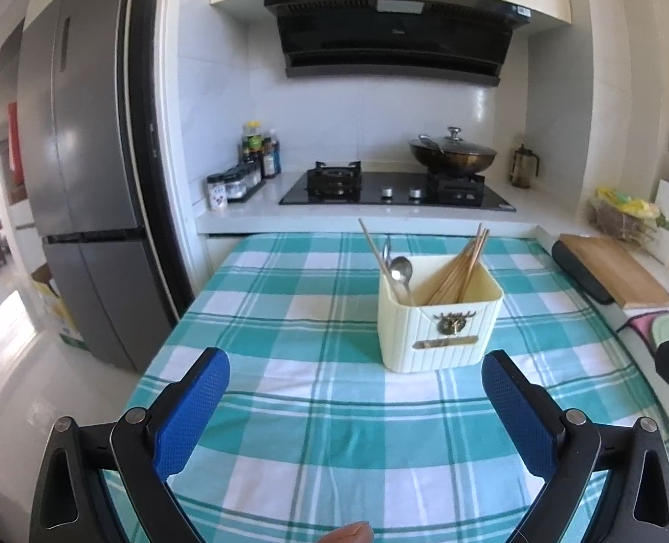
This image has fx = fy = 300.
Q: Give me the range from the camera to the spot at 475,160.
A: Approximately 85.1 centimeters
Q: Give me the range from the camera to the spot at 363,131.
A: Approximately 119.6 centimeters
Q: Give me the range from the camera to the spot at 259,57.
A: Approximately 104.9 centimeters
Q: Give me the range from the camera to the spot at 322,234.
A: Approximately 82.0 centimeters
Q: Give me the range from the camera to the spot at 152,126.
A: Approximately 63.0 centimeters
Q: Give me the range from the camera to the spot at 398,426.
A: Approximately 33.8 centimeters
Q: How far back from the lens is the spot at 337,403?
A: Approximately 37.6 centimeters
